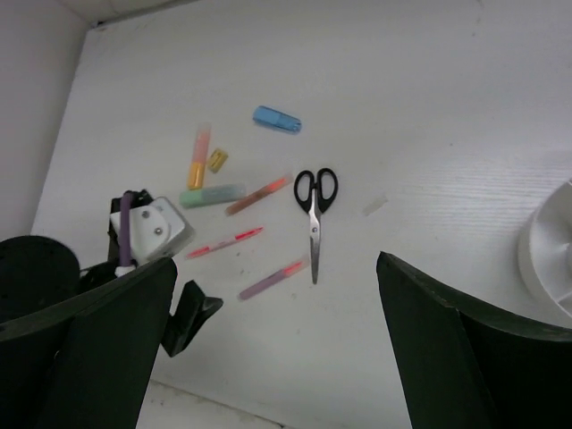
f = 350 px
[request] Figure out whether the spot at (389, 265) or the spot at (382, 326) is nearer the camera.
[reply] spot at (389, 265)
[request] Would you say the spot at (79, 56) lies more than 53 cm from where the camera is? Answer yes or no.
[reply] Yes.
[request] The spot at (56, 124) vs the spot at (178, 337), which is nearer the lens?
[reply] spot at (178, 337)
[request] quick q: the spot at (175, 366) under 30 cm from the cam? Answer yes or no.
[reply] No.
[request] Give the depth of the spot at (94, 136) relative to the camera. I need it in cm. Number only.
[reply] 73.2
